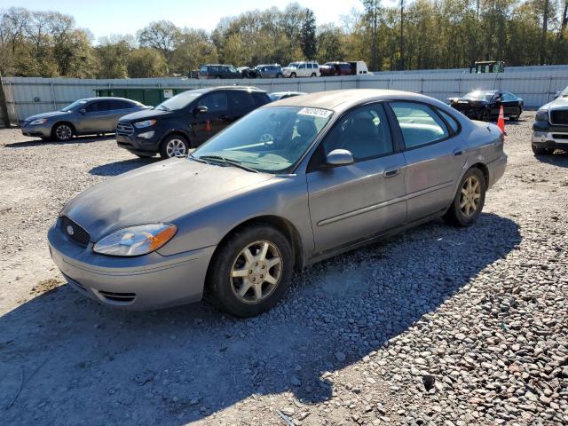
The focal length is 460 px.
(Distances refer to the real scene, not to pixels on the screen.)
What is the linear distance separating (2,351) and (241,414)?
1826 millimetres

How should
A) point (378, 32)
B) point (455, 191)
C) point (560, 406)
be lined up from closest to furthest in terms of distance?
point (560, 406) → point (455, 191) → point (378, 32)

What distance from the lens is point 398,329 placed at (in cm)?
331

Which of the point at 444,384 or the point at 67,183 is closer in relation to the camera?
the point at 444,384

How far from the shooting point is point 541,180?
775cm

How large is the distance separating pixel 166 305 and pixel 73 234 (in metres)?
0.96

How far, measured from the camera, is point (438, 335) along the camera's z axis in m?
3.22

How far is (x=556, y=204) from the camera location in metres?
6.23

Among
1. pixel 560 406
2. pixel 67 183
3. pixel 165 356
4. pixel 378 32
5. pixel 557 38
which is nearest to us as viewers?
pixel 560 406

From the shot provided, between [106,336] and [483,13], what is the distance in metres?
76.9

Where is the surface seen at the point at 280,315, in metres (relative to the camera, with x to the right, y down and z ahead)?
(-0.02, 0.80, 3.55)

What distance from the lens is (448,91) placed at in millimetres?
28391

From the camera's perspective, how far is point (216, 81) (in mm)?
28219

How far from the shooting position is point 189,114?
34.7 feet

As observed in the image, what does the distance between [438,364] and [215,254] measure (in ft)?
5.44

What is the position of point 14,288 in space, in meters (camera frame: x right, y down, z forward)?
(-2.44, 0.69, 4.12)

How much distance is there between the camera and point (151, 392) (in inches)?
106

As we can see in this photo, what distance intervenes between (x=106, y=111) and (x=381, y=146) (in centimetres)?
1358

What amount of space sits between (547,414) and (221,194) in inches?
94.8

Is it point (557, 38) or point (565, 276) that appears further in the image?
point (557, 38)

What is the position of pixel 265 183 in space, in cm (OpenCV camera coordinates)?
(-14, -23, 350)

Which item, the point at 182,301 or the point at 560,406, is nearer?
the point at 560,406

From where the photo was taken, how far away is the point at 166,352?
3104mm
